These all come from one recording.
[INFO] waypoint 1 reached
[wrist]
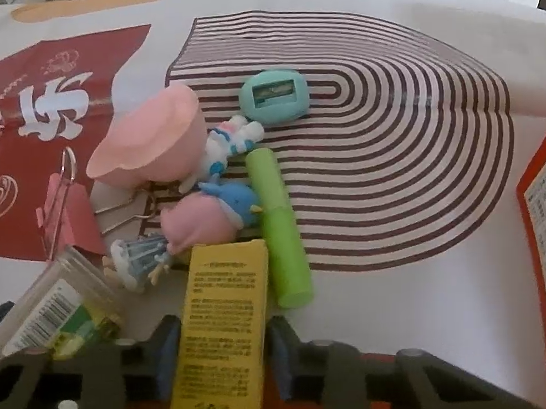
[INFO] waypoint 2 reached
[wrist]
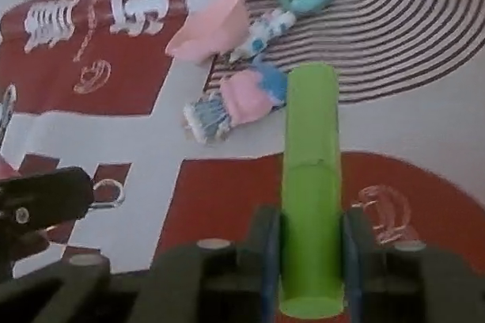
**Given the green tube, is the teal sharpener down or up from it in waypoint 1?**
Up

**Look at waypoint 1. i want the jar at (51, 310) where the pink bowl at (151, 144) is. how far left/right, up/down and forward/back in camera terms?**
Right: 0.032 meters, up: 0.074 meters, forward: 0.049 meters

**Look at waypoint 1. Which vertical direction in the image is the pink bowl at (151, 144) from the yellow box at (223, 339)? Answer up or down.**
Up

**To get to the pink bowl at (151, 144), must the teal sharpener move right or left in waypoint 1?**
Left

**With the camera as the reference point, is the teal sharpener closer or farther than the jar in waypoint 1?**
Farther

